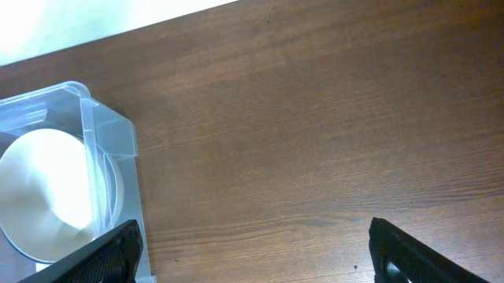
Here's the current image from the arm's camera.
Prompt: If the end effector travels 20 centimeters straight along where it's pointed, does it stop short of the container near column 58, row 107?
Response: Yes.

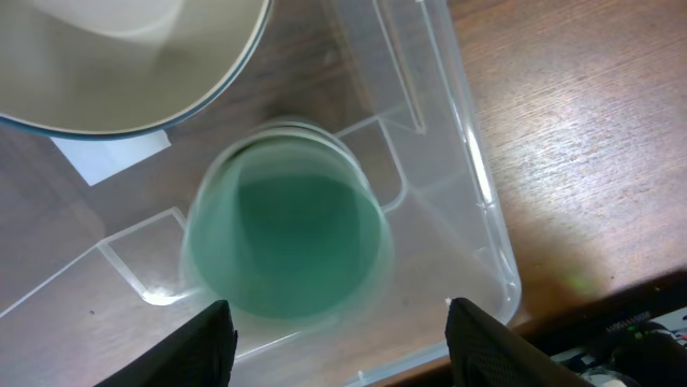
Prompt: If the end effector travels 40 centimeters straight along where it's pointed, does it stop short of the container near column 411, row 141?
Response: No.

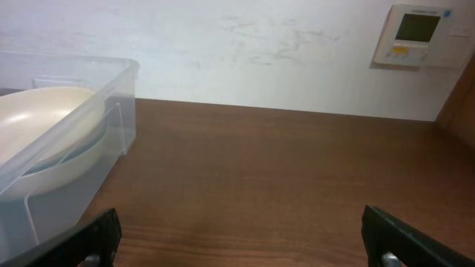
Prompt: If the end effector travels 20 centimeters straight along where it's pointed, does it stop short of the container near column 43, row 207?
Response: No.

